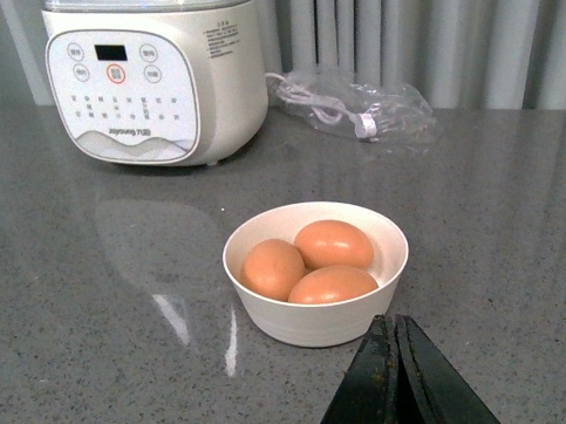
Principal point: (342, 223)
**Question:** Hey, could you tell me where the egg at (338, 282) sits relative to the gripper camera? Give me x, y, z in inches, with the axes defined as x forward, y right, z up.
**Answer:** (10.9, -0.1, -1.4)

